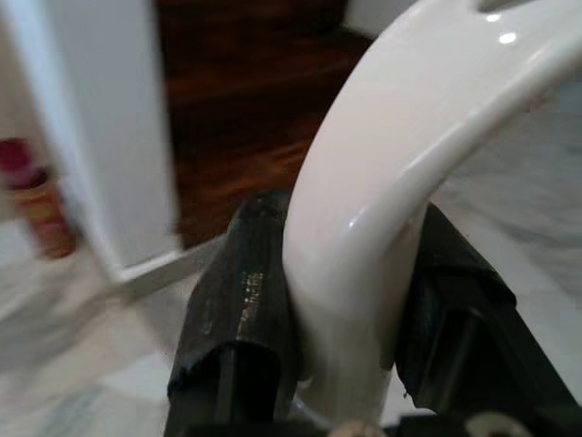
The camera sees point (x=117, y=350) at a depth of 32.6 inches.
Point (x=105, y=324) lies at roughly 34.0 inches from the camera.
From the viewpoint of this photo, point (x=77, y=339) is 33.1 inches away.
